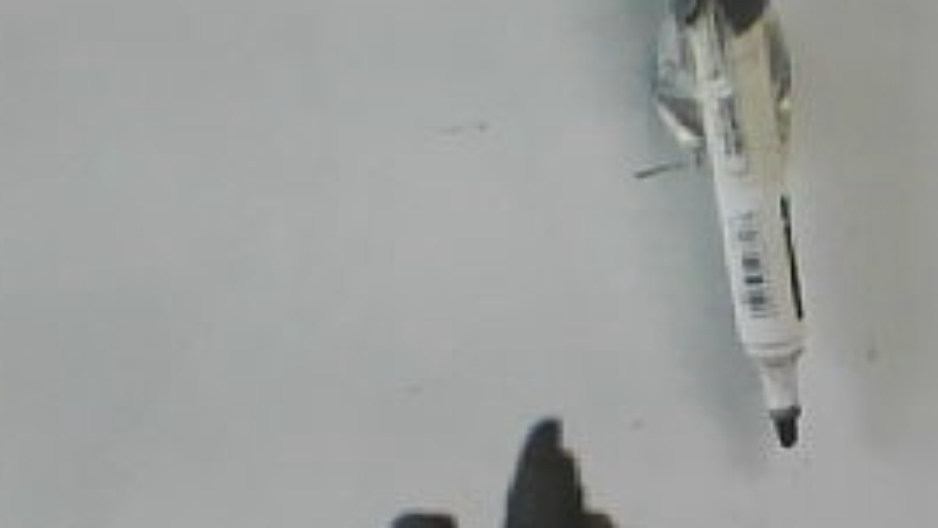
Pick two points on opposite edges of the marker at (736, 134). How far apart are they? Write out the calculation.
True size ≈ 2.3 cm
Opposite edges: (680, 138), (785, 132)
Apparent size = √((785 - 680)² + (138 - 132)²) = 105 px
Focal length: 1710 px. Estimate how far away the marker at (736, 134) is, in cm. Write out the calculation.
Distance from the camera = focal length × true size / apparent size = 1710 × 2.3 / 105 = 37.5 cm
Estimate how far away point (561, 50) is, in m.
0.386
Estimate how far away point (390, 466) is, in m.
0.403
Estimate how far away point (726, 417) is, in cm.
40.0
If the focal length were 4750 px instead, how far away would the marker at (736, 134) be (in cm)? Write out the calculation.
Distance from the camera = focal length × true size / apparent size = 4750 × 2.3 / 105 = 104.0 cm
